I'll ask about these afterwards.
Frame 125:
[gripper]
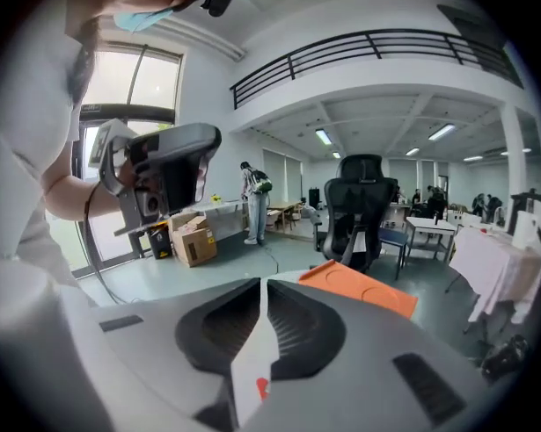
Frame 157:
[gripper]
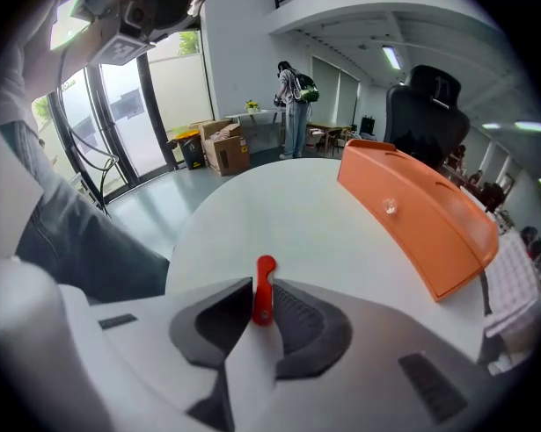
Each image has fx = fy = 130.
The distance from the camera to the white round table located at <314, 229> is 0.15 metres.
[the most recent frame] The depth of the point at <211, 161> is 1.77 metres.
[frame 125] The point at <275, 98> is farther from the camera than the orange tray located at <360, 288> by 1.58 metres.
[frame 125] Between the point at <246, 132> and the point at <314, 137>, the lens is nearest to the point at <246, 132>.
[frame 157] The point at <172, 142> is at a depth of 1.58 metres.
